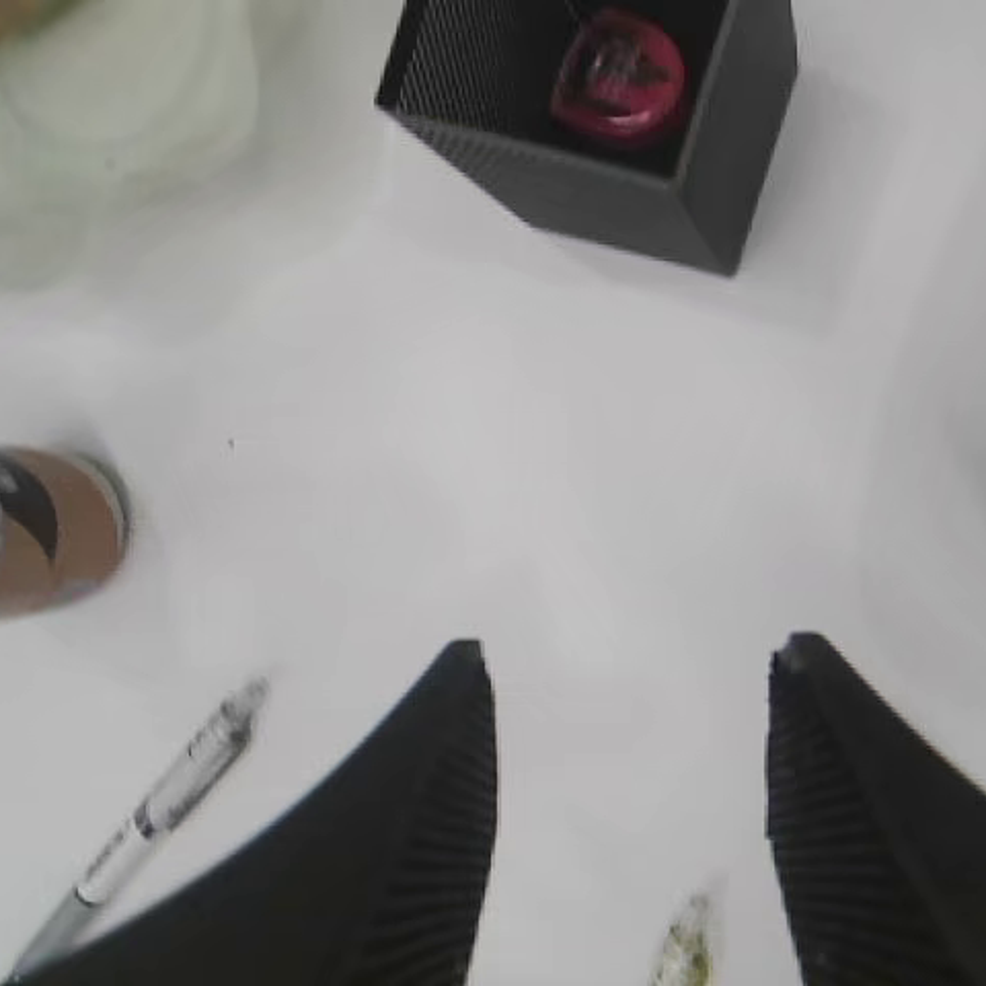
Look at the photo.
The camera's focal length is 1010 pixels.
How far above or below the gripper's pointing line is the white pen at (222, 740) in the wrist camera image?

down 15.0 cm

left or right of the gripper, the white pen at (222, 740)?

left

if the hand moves 10 cm straight ahead, does it still fall short of the white pen at (222, 740)
(Y/N)

Y

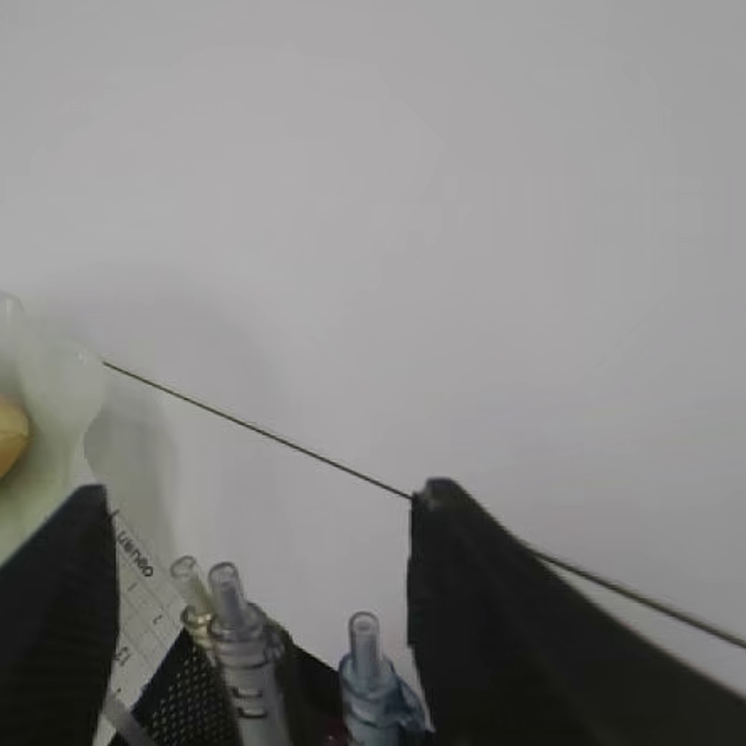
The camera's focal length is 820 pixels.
How far above or below the gripper's pointing line is the blue pen at (383, 709) in the wrist camera image?

down 5.6 cm

left or right of the gripper, the blue pen at (383, 709)?

right

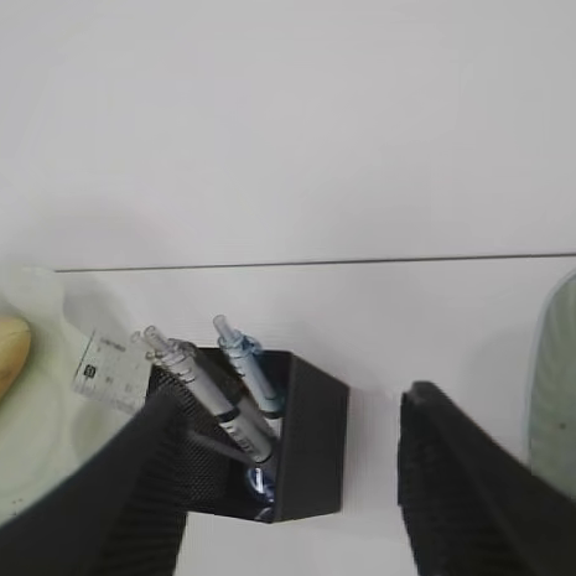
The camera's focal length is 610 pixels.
left or right of the gripper, the white pen at (239, 347)?

left

